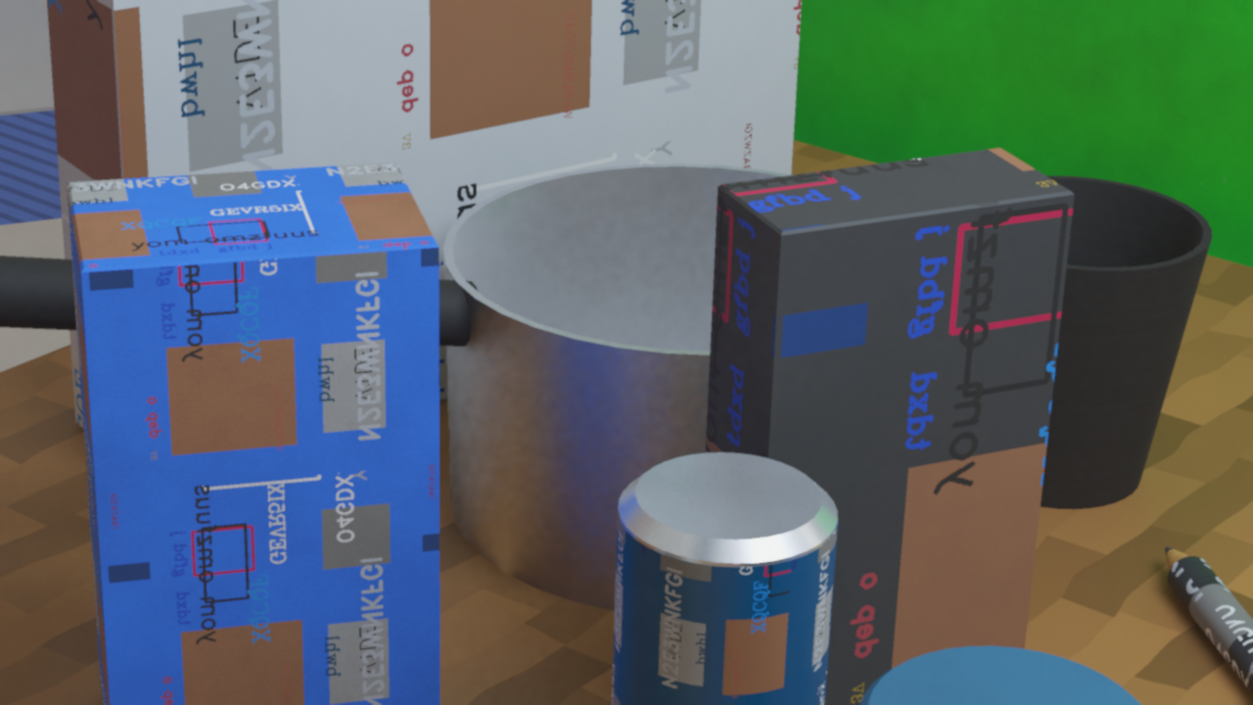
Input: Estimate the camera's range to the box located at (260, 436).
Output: 66.7 cm
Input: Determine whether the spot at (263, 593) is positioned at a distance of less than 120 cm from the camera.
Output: Yep
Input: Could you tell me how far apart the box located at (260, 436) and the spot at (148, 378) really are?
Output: 3.5 cm
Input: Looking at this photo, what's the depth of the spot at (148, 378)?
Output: 65.2 cm
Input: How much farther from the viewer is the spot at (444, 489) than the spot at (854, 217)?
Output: 25.1 cm
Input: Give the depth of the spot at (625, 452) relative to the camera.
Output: 78.9 cm
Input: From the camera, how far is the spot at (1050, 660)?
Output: 54.8 cm
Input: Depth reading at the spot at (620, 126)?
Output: 95.8 cm
